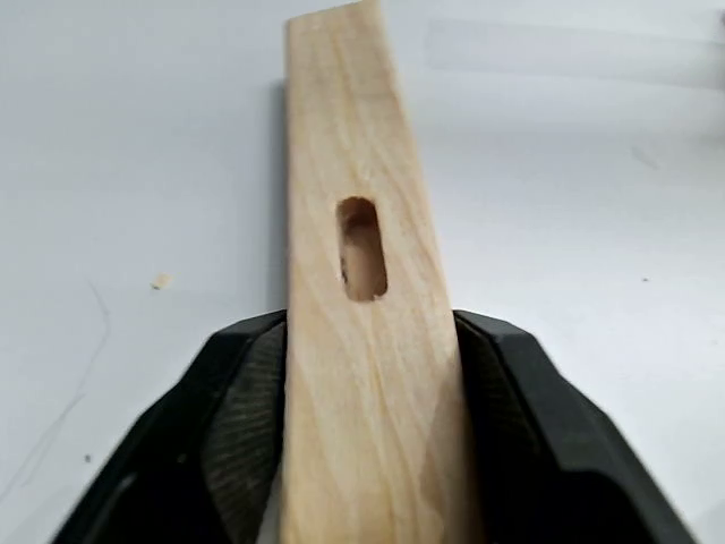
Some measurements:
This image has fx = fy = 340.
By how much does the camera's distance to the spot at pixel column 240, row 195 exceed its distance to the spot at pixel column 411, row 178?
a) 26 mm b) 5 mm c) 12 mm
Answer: a
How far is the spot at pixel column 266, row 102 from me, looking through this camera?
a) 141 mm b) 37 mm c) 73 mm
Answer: a
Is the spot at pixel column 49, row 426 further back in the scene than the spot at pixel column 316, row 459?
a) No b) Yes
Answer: b
